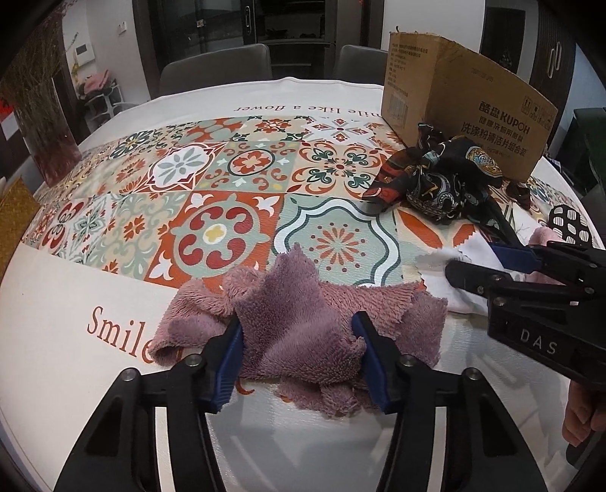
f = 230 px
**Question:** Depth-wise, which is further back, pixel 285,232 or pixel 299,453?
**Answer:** Pixel 285,232.

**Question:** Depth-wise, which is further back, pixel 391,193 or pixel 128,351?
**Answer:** Pixel 391,193.

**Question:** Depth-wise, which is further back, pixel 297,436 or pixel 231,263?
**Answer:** Pixel 231,263.

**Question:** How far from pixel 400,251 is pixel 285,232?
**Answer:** Approximately 8.4 centimeters.

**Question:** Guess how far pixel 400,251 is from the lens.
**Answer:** Approximately 15.7 centimeters.

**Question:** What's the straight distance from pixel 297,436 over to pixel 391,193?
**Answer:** Approximately 17.3 centimeters.

